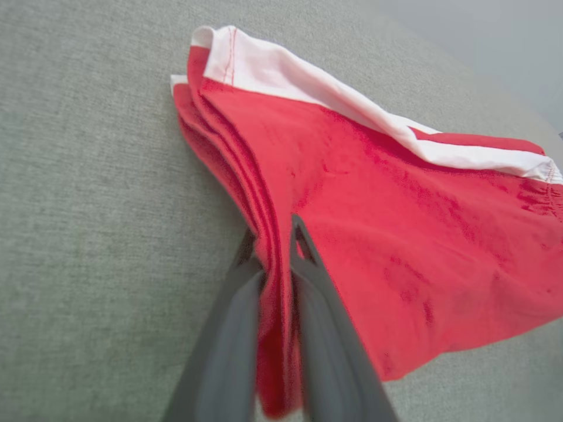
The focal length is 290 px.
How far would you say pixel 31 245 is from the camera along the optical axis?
0.334 ft

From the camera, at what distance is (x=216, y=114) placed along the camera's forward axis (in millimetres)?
127

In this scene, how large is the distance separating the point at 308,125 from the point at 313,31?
12.7 centimetres

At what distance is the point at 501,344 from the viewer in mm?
202

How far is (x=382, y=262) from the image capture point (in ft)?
0.50

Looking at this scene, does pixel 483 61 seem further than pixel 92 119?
Yes

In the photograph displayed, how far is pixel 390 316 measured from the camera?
146 mm

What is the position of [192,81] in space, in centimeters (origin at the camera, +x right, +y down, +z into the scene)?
(-4.1, -6.0, 13.0)

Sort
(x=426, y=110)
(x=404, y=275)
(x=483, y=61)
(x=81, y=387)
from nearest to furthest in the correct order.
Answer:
(x=81, y=387) → (x=404, y=275) → (x=426, y=110) → (x=483, y=61)

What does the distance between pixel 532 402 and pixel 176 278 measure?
0.897 ft

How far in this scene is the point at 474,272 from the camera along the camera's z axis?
0.571ft

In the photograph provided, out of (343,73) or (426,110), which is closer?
(343,73)

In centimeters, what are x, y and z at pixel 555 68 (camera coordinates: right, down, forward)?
(73.7, -38.2, 71.4)

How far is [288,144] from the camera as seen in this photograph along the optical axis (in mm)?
131

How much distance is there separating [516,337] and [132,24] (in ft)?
1.10

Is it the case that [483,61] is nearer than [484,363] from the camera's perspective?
No

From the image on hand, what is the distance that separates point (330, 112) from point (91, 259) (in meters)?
0.14

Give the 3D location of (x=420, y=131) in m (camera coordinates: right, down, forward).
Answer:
(0.103, -0.059, 0.209)

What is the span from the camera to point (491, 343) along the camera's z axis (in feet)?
0.65

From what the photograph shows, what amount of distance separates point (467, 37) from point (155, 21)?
2.567 feet

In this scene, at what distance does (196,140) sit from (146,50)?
6.5cm

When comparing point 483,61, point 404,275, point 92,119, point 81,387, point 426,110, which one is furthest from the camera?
point 483,61

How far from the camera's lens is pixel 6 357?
0.298 feet
